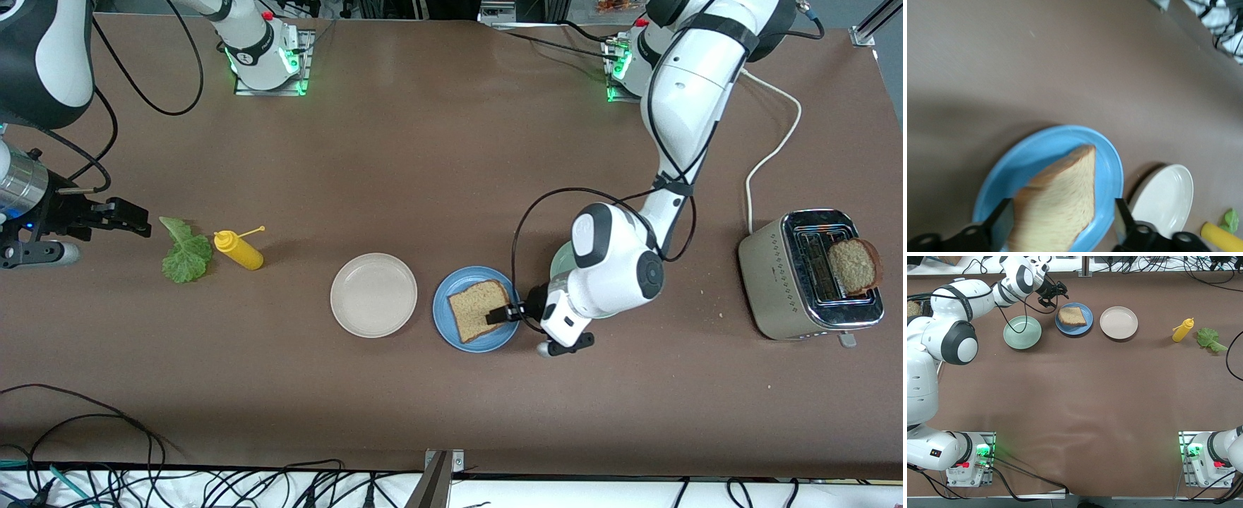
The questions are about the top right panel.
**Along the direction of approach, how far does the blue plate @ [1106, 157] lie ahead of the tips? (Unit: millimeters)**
The blue plate @ [1106, 157] is 126 millimeters ahead.

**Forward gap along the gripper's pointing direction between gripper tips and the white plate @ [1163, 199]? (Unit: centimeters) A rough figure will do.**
I'd say 25 centimeters.

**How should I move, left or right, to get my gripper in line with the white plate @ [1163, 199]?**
From what I can see, right.

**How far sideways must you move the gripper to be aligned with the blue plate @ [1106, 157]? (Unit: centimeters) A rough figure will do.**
5 centimeters to the right, more or less.

